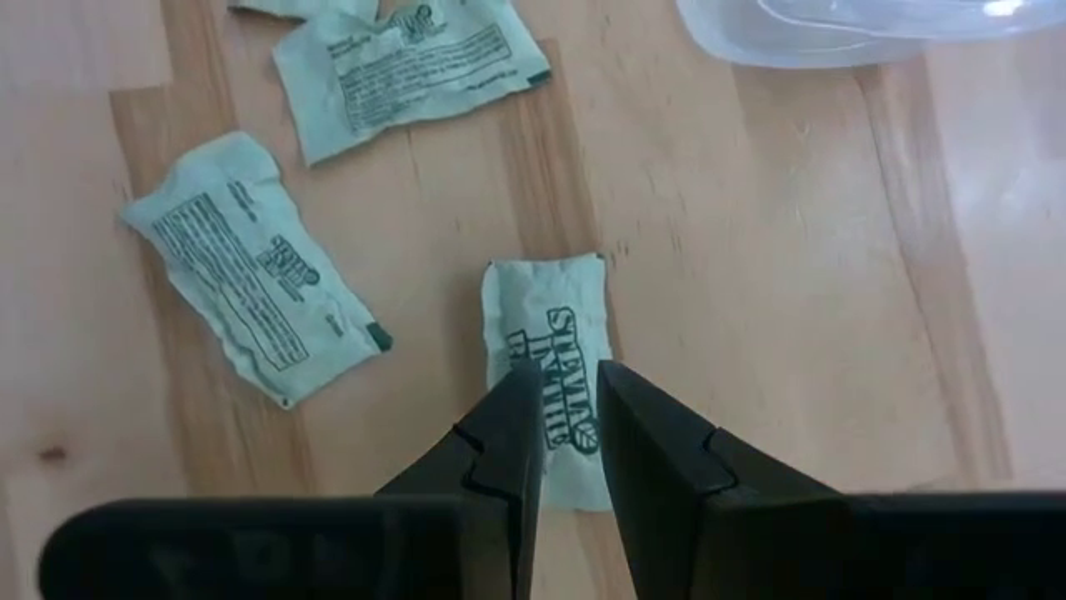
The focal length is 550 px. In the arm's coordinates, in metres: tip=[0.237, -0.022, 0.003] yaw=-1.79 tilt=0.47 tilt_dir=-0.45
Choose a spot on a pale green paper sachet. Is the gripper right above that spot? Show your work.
Pale green paper sachet: pixel (254, 274)
Spot straight below the gripper: (570, 384)
Error right in the picture ≈ -0.068 m
Error up in the picture ≈ 0.024 m
Picture right, in the arm's axes = (cos(yaw), sin(yaw)) = (cos(-1.79), sin(-1.79)) = (-0.217, -0.976)
Picture up, in the arm's axes = (-sin(yaw), cos(yaw)) = (0.976, -0.217)
Move = error right · picture right + error up · picture up = -0.068 · (-0.217, -0.976) + 0.024 · (0.976, -0.217) = (0.038, 0.061) m
New position = tip + move = (0.237, -0.022) + (0.038, 0.061) = (0.275, 0.039) m
Length of the move = √(0.038² + 0.061²) = 0.072 m
Lined up (within 0.02 m)? 0.072 ≥ 0.02, so no
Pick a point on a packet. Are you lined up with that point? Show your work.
Packet: pixel (542, 294)
Spot straight below the gripper: (570, 384)
Error right in the picture ≈ -0.007 m
Error up in the picture ≈ 0.020 m
Picture right, in the arm's axes = (cos(yaw), sin(yaw)) = (cos(-1.79), sin(-1.79)) = (-0.217, -0.976)
Picture up, in the arm's axes = (-sin(yaw), cos(yaw)) = (0.976, -0.217)
Move = error right · picture right + error up · picture up = -0.007 · (-0.217, -0.976) + 0.020 · (0.976, -0.217) = (0.021, 0.002) m
New position = tip + move = (0.237, -0.022) + (0.021, 0.002) = (0.258, -0.020) m
Length of the move = √(0.021² + 0.002²) = 0.021 m
Lined up (within 0.02 m)? 0.021 ≥ 0.02, so no
